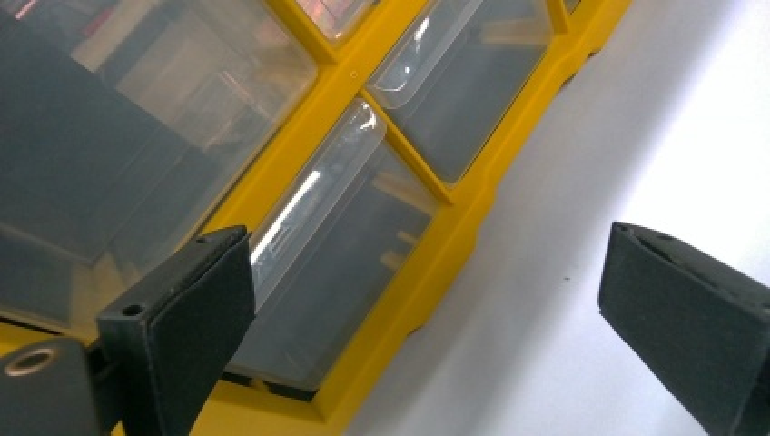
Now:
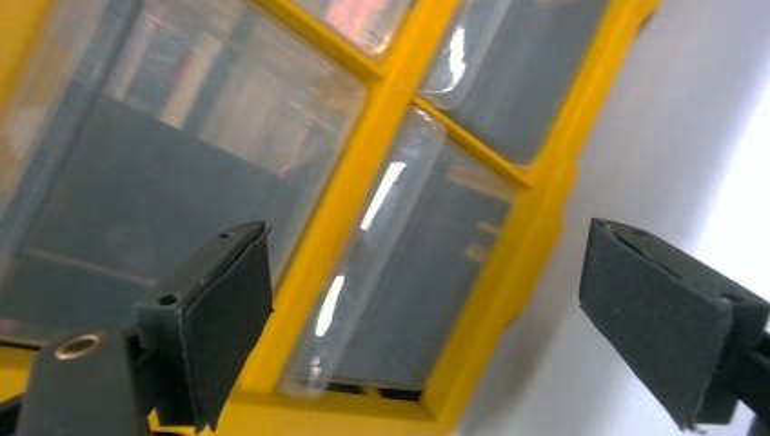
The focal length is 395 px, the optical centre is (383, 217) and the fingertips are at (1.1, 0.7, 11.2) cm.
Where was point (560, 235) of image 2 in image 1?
[471, 254]
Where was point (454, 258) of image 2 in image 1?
[369, 263]
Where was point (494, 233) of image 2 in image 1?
[411, 243]
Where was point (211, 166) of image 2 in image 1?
[123, 119]
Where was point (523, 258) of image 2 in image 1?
[435, 271]
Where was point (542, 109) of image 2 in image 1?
[473, 135]
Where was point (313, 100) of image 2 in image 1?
[255, 73]
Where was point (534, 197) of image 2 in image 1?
[454, 214]
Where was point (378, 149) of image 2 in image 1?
[316, 134]
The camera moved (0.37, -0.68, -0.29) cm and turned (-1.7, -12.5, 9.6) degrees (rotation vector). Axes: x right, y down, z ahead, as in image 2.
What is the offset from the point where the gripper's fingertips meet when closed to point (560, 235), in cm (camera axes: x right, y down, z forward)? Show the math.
In image 1: (471, 254)
Lens distortion: small
Corrected for the turn = (471, 254) rotated by (1.7, 12.5, -9.6) degrees = (572, 221)
Disparity in y = 221 - 235 = -14 px
Pixels from centre = 221 - 217 = 4 px
Depth = (focal length × move down - pixels from centre × move ahead) / disparity = (395 × (-0.68) - 4 × (-0.29)) / (-14) = (-268.6 - (-1.16)) / (-14) = -267.44 / (-14) = 19.1 cm
Right of the camera = (x - centre x) × depth / focal length = (560 - 383) × 19.1 / 395 = 8.6 cm
Down from the camera = (y - centre y) × depth / focal length = (235 - 217) × 19.1 / 395 = 0.9 cm
From the fingertips = (right, down, depth) - fingertips = (8.6, 0.9, 19.1) - (1.1, 0.7, 11.2) = (7.5, 0.2, 7.9) cm
Between the fingers? no
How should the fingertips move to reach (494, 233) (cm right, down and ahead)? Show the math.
In image 1: (411, 243)
Lens distortion: small
Corrected for the turn = (411, 243) rotated by (1.7, 12.5, -9.6) degrees = (503, 219)
Disparity in y = 219 - 233 = -14 px
Pixels from centre = 219 - 217 = 2 px
Depth = (focal length × move down - pixels from centre × move ahead) / disparity = (395 × (-0.68) - 2 × (-0.29)) / (-14) = (-268.6 - (-0.58)) / (-14) = -268.02 / (-14) = 19.1 cm
Right of the camera = (x - centre x) × depth / focal length = (494 - 383) × 19.1 / 395 = 5.4 cm
Down from the camera = (y - centre y) × depth / focal length = (233 - 217) × 19.1 / 395 = 0.8 cm
From the fingertips = (right, down, depth) - fingertips = (5.4, 0.8, 19.1) - (1.1, 0.7, 11.2) = (4.3, 0.1, 7.9) cm
Between the fingers? no
